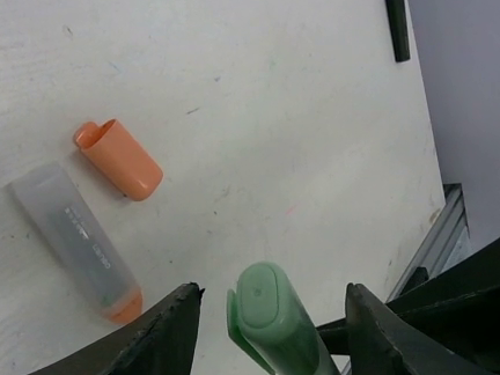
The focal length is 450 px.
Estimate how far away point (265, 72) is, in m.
0.340
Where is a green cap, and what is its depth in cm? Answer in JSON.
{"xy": [269, 322], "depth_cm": 11.2}
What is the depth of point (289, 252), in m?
0.363
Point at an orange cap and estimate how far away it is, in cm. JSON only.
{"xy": [109, 147], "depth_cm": 21.8}
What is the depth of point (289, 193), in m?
0.364
